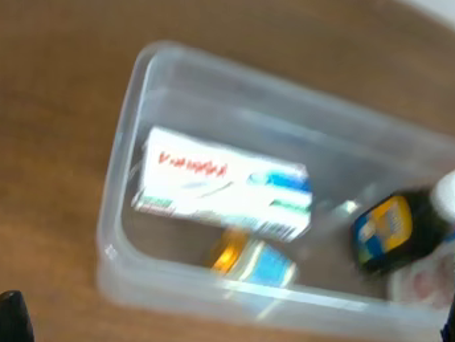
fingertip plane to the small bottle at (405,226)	18 cm
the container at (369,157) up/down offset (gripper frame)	down by 7 cm
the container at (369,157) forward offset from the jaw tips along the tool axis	22 cm
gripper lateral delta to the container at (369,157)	right by 10 cm
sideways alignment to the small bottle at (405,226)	right by 11 cm
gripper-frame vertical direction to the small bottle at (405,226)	down
